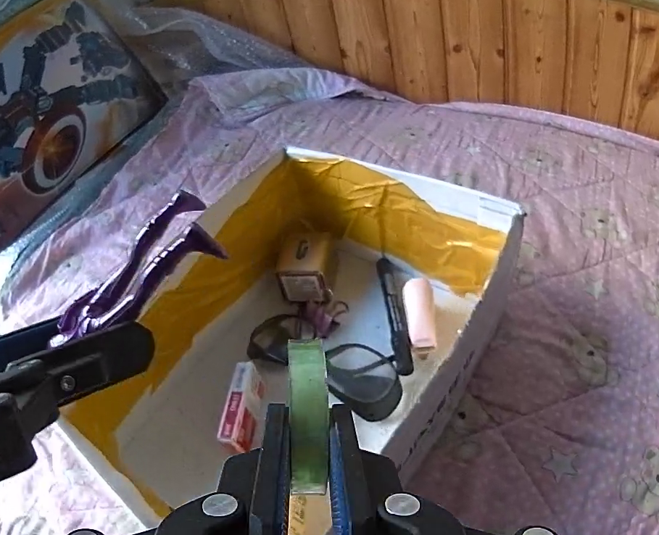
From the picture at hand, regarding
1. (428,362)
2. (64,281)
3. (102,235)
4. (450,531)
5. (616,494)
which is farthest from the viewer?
(102,235)

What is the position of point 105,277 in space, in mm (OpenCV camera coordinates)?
(-281, 9, 514)

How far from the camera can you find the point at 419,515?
74 mm

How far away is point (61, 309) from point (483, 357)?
1.597ft

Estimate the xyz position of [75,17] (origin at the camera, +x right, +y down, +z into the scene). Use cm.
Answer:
(-45.2, -47.0, 62.8)

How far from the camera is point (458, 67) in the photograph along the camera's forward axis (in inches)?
24.30

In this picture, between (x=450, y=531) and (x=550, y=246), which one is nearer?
(x=450, y=531)

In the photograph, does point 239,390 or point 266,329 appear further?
point 266,329

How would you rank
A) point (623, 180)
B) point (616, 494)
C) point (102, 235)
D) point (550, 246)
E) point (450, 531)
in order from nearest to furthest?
point (450, 531)
point (616, 494)
point (550, 246)
point (623, 180)
point (102, 235)

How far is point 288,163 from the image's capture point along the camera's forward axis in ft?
1.35

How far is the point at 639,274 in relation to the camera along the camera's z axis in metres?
0.38

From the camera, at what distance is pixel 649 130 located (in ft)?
1.67

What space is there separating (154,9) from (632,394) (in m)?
0.91

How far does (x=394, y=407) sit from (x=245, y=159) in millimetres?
445

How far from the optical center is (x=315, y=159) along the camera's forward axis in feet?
1.29

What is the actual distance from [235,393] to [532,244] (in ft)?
1.06

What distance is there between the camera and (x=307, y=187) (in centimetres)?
42.6

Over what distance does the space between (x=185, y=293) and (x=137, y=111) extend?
21.95 inches

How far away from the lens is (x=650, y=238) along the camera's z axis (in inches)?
16.14

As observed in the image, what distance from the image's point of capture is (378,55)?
2.197ft

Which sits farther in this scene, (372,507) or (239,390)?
(239,390)

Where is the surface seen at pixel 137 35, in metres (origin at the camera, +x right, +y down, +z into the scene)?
(-0.351, -0.445, 0.705)

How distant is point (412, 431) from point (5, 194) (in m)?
0.73
